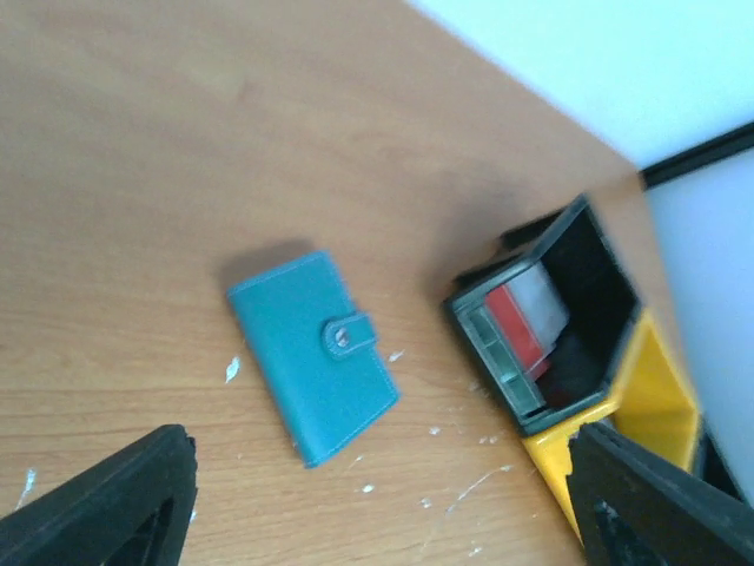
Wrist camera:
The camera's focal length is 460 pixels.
Input: Answer farther or closer: relative to the camera, which way must the red credit card move to reach the blue card holder located at (310, 339)?
Output: closer
Input: In the picture, would the blue card holder located at (310, 339) be moved right or left to get to the red credit card?
Output: right
